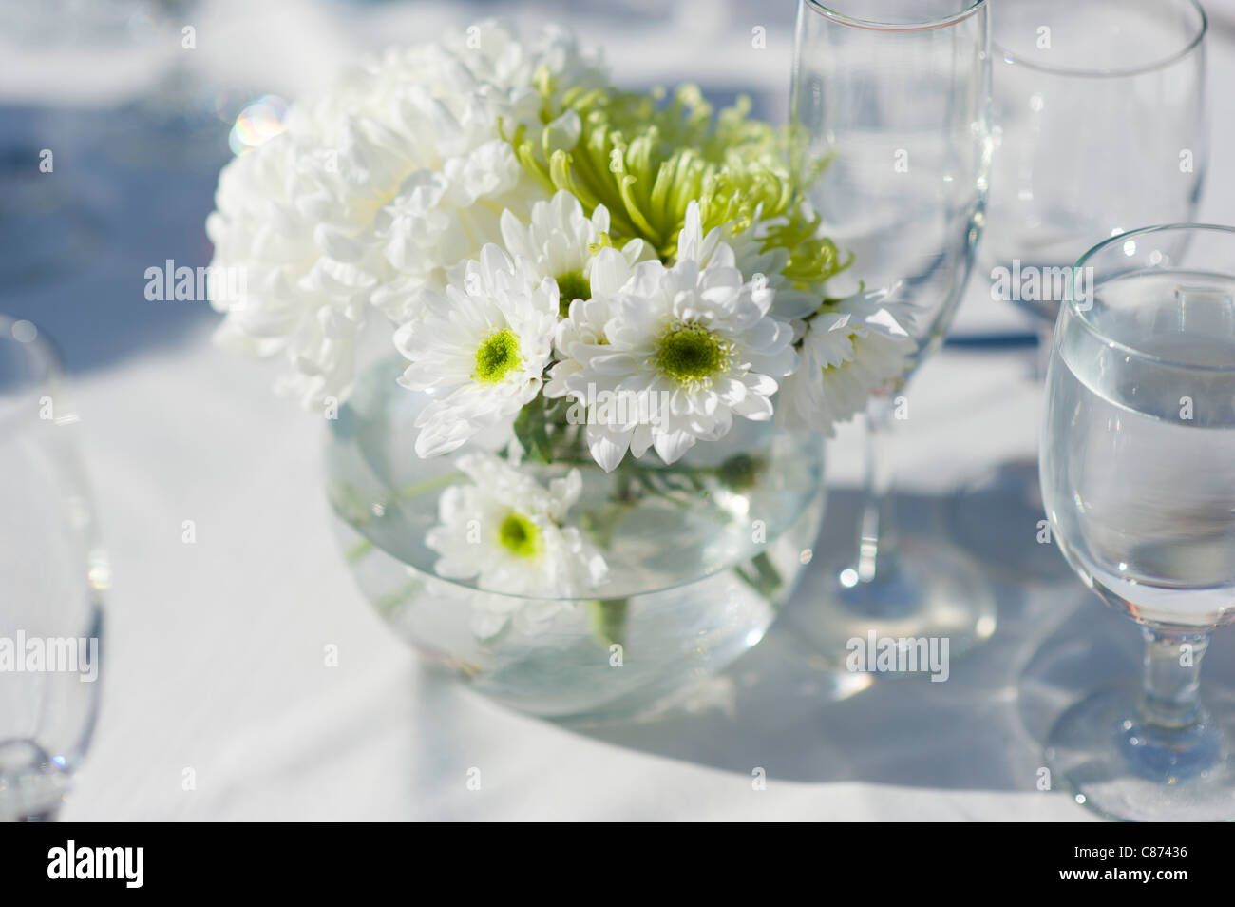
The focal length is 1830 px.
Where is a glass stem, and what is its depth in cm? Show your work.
Position in the image: (877, 495)
Edges: (875, 580), (882, 395)
Span in pixels = √((882 − 875)² + (580 − 395)²) = 185 px
True span ≈ 6.6 cm
Distance = focal length × true span / span in pixels = 1830 × 6.6 / 185 = 65.3 cm
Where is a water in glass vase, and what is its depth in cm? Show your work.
Position in the image: (631, 514)
Edges: (342, 540), (794, 573)
Span in pixels = √((794 − 342)² + (573 − 540)²) = 453 px
True span ≈ 14.1 cm
Distance = focal length × true span / span in pixels = 1830 × 14.1 / 453 = 57.0 cm
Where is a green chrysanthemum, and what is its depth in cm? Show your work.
Position in the image: (678, 171)
Edges: (520, 128), (846, 262)
Span in pixels = √((846 − 520)² + (262 − 128)²) = 352 px
True span ≈ 10.1 cm
Distance = focal length × true span / span in pixels = 1830 × 10.1 / 352 = 52.5 cm
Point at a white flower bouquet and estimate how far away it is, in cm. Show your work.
Position in the image: (548, 289)
Edges: (227, 165), (860, 408)
Span in pixels = √((860 − 227)² + (408 − 165)²) = 678 px
True span ≈ 19.2 cm
Distance = focal length × true span / span in pixels = 1830 × 19.2 / 678 = 51.8 cm
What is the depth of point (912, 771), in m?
0.582
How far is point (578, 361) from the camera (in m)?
0.485
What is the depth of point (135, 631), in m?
0.626
